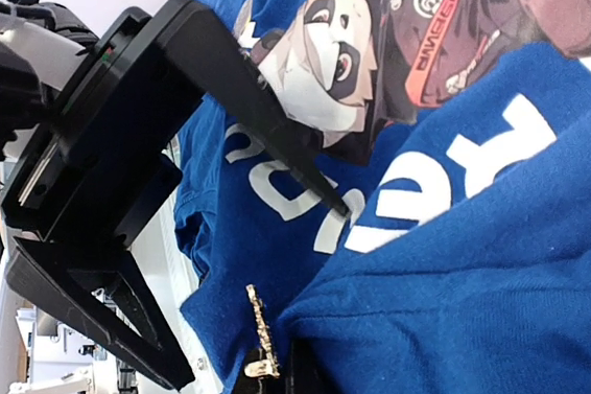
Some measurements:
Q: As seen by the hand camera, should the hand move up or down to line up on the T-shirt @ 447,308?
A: up
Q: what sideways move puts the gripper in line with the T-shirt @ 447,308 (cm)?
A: 4.1 centimetres right
